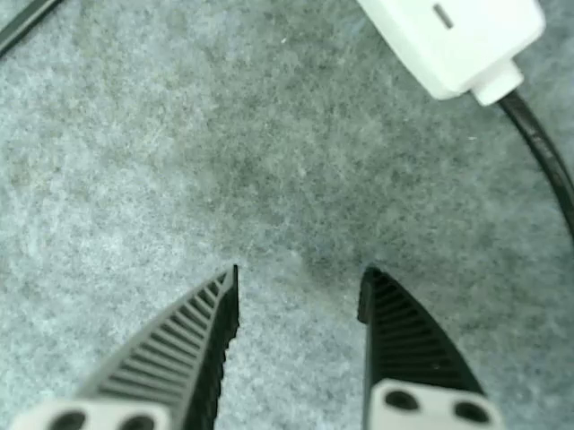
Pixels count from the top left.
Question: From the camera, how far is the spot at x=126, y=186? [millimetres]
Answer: 114 millimetres

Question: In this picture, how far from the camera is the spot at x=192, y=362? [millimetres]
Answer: 82 millimetres

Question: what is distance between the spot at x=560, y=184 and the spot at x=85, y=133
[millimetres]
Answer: 123 millimetres

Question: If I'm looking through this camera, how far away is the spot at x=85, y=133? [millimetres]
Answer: 111 millimetres

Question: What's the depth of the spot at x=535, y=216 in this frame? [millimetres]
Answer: 106 millimetres

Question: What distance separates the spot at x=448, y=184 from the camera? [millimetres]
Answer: 106 millimetres

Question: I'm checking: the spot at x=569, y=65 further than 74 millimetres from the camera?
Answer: yep

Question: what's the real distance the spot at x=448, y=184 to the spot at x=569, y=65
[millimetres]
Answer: 38 millimetres

